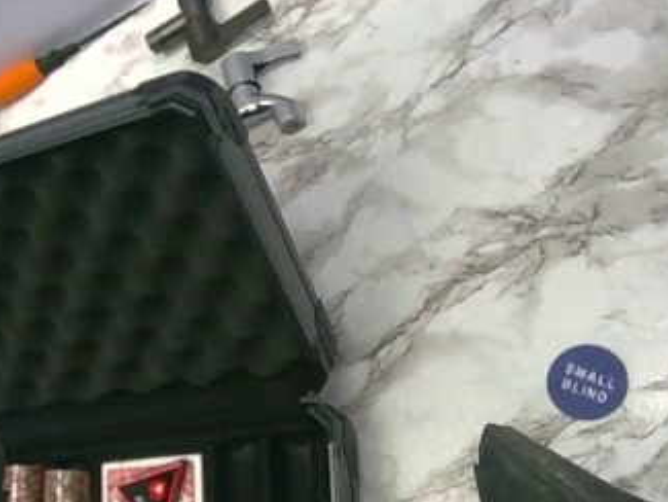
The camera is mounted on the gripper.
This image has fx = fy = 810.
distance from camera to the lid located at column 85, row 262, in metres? The lid located at column 85, row 262 has a depth from the camera of 0.527 m.
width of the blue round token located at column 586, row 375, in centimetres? The estimated width of the blue round token located at column 586, row 375 is 4.7 cm.
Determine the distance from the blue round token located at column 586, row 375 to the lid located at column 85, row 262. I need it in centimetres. The blue round token located at column 586, row 375 and the lid located at column 85, row 262 are 32.9 cm apart.
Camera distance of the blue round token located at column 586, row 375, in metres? The blue round token located at column 586, row 375 has a depth from the camera of 0.505 m.
